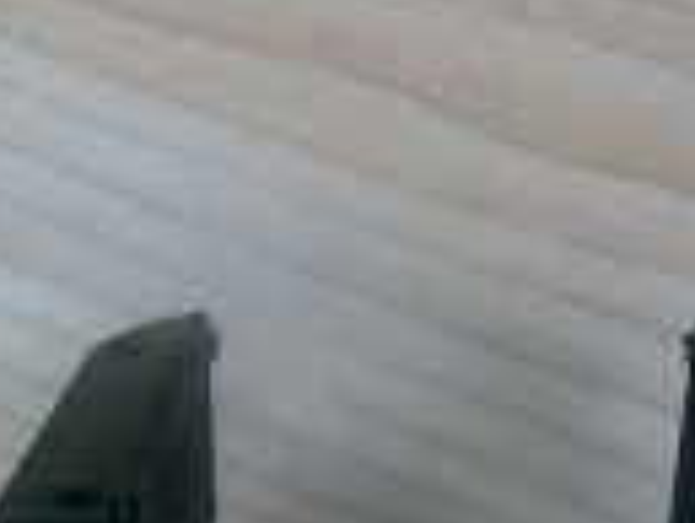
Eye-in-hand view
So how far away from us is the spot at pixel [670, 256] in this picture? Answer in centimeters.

approximately 14.7 centimeters

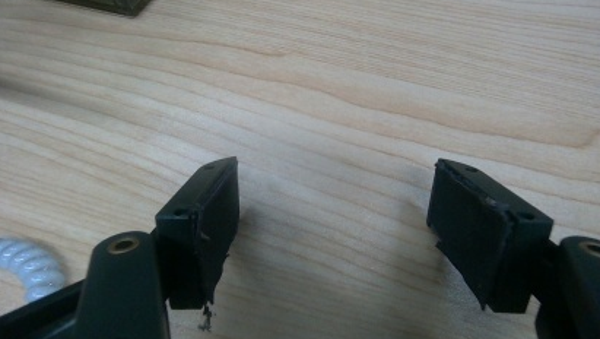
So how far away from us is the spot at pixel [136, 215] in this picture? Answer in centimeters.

approximately 10.9 centimeters

